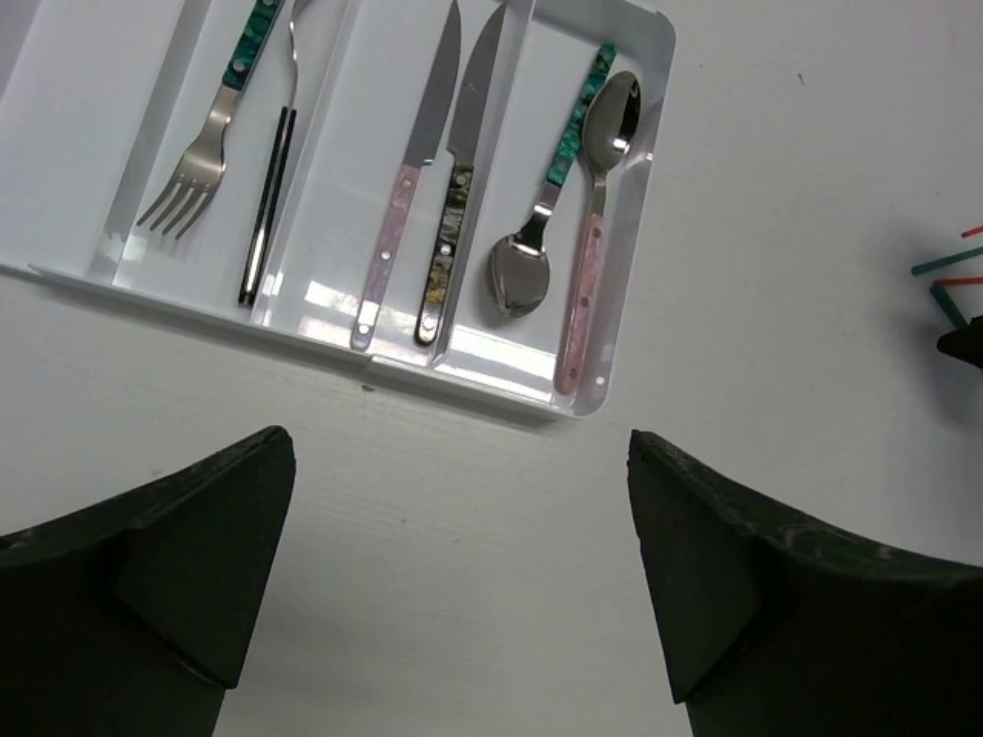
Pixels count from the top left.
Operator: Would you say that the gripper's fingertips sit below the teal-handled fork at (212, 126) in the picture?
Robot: Yes.
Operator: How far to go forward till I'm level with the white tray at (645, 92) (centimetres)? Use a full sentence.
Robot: Counting only the direction the gripper points, the white tray at (645, 92) is ahead of the jaw tips by 31.8 centimetres.
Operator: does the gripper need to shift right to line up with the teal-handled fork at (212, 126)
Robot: no
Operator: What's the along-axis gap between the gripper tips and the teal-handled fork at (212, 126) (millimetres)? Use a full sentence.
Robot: In the pointing direction, the distance still to close between the jaws and the teal-handled fork at (212, 126) is 239 millimetres.
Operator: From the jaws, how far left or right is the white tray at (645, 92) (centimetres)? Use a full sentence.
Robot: The arm's lateral step to align the jaws with the white tray at (645, 92) is 11.4 centimetres right.
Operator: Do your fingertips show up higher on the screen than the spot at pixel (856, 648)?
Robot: Yes.
